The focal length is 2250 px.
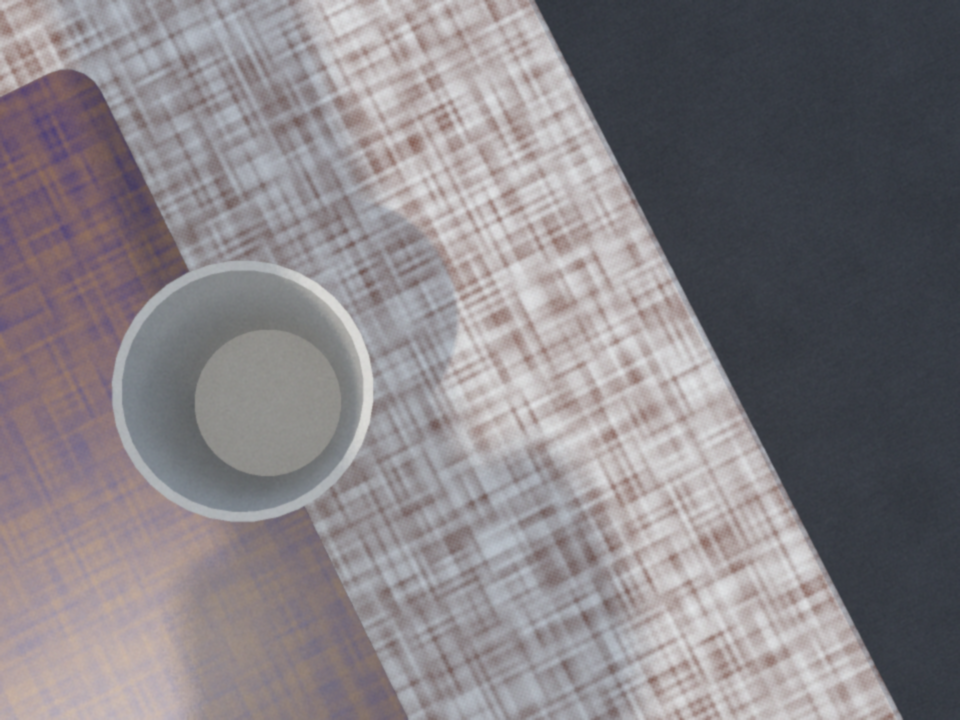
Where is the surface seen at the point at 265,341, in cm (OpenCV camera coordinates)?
(-7.5, -0.7, 79.1)

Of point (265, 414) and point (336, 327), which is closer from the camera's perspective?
point (336, 327)

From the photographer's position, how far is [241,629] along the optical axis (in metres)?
0.789

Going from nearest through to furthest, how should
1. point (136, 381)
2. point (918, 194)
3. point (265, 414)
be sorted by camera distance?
point (136, 381) → point (265, 414) → point (918, 194)

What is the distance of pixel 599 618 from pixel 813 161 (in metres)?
0.972

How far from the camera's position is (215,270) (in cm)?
70.9

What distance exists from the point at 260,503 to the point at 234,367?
0.084 metres

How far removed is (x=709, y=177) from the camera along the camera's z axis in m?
1.708

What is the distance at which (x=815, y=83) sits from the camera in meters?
1.712

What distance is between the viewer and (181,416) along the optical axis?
77.1cm

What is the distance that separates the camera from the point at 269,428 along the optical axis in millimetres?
789

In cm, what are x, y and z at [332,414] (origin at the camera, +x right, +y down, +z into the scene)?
(-5.2, 1.9, 79.0)

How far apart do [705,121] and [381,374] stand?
0.955m

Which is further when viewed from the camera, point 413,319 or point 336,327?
point 413,319

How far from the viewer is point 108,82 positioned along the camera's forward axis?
0.803 metres

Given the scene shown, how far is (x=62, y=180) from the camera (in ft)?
2.622

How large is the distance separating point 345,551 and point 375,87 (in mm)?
165

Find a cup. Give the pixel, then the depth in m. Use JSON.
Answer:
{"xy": [242, 391], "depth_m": 0.790}
